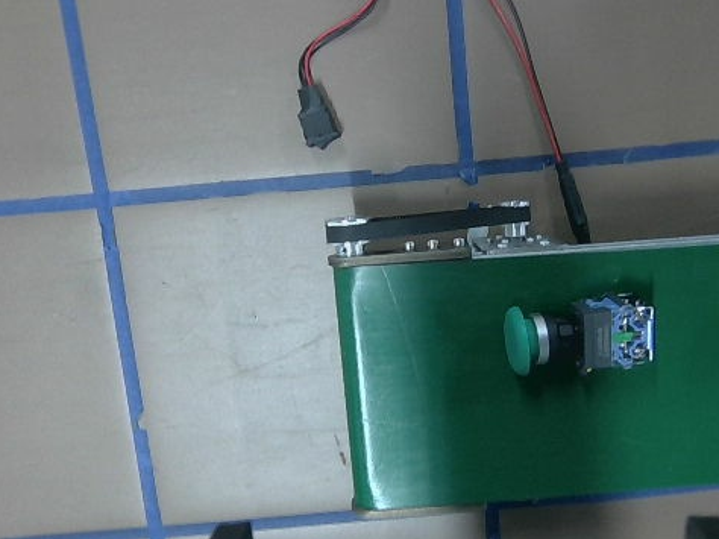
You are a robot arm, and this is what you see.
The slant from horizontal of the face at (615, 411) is 1 deg.
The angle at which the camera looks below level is 80 deg.
